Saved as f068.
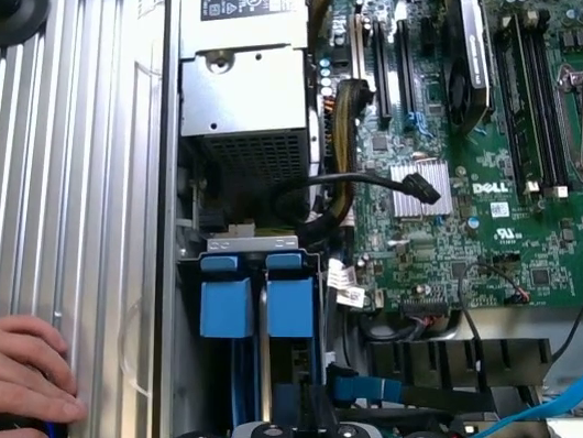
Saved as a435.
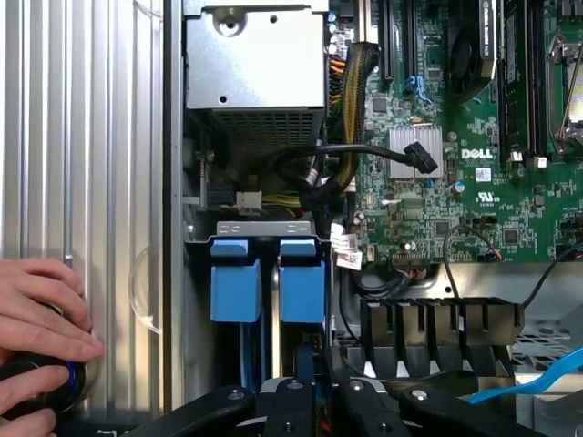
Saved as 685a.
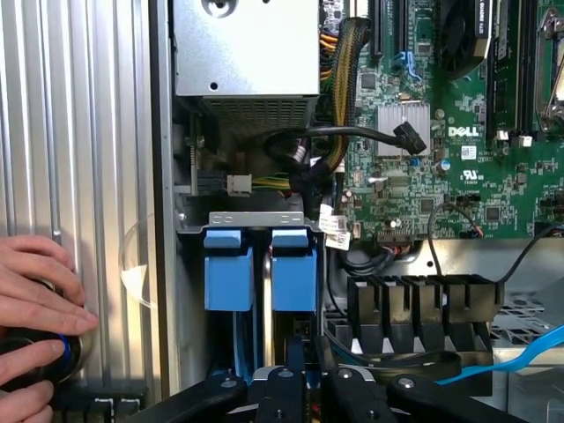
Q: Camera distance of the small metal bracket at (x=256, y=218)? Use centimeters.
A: 16.5
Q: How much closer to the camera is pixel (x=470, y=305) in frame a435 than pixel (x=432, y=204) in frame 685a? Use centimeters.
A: 7.3
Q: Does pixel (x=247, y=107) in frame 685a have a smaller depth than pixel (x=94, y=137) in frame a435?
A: yes
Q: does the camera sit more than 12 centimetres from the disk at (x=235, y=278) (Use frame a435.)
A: yes
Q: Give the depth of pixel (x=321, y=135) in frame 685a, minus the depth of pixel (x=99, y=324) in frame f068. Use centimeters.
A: -14.9
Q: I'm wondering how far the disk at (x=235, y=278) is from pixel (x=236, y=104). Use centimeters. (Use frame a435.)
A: 8.1
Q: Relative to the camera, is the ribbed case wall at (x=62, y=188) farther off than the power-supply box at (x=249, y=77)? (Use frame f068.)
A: yes
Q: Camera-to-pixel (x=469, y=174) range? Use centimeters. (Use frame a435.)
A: 30.8
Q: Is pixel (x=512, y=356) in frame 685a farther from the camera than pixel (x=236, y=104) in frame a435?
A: yes
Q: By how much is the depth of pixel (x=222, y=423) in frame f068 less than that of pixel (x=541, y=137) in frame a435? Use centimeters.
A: 5.6
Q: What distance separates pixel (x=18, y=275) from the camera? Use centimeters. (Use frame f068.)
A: 38.4
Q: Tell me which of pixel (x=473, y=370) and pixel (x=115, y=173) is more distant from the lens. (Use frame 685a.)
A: pixel (x=115, y=173)
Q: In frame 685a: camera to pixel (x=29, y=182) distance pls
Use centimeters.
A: 32.4
